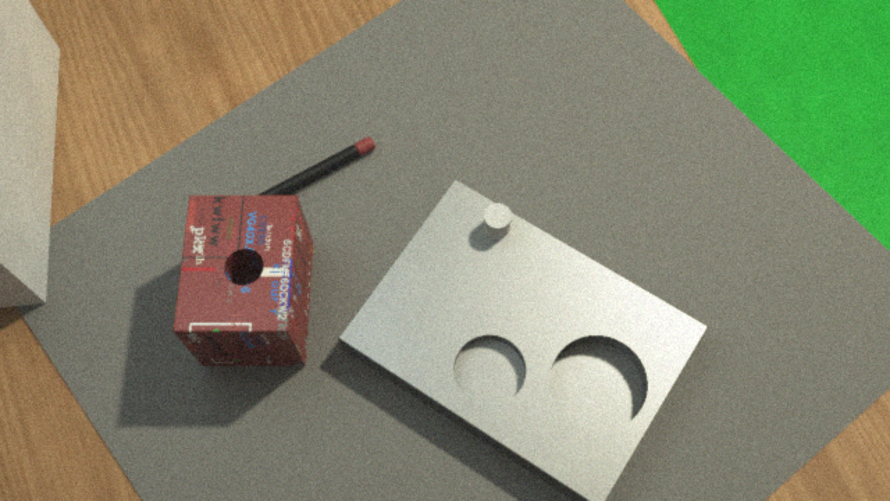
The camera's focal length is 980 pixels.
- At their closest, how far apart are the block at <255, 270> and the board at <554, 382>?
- 19 millimetres
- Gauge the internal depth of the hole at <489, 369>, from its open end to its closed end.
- 8 millimetres
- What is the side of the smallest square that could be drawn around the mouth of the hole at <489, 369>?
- 37 millimetres
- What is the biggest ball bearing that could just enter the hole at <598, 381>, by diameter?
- 49 millimetres
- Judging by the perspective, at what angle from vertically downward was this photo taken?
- 23 deg
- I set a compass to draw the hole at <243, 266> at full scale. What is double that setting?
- 19 millimetres
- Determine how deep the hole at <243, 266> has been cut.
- 34 millimetres
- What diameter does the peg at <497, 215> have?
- 14 millimetres
